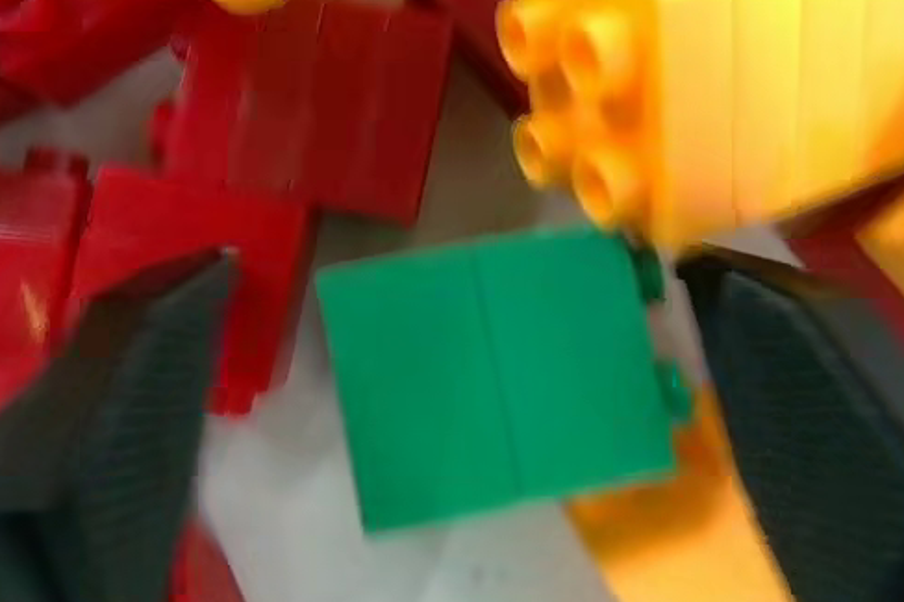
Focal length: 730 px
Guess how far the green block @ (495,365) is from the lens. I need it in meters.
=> 0.09 meters
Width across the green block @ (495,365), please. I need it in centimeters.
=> 4 centimeters
